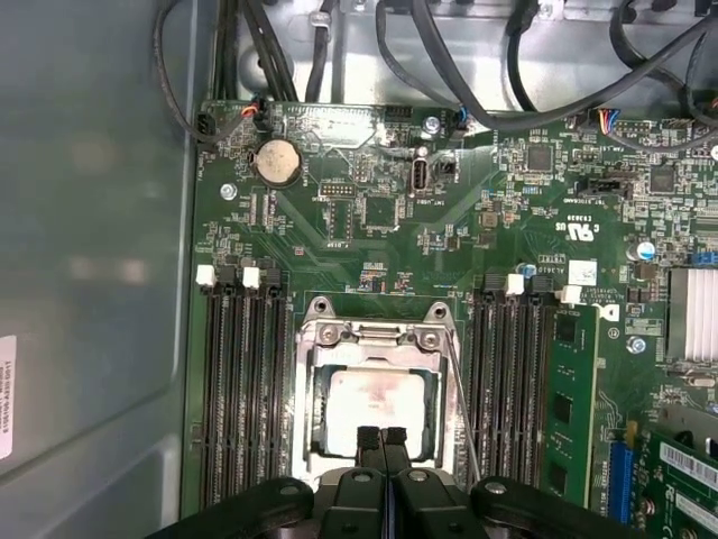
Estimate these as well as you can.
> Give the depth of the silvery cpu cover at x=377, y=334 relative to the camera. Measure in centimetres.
20.3
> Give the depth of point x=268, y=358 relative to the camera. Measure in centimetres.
20.8
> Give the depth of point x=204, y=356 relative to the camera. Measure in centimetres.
20.8
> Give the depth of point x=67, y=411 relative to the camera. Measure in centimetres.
13.1
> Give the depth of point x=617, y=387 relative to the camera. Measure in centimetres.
20.7
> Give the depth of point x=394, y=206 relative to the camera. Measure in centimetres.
20.9
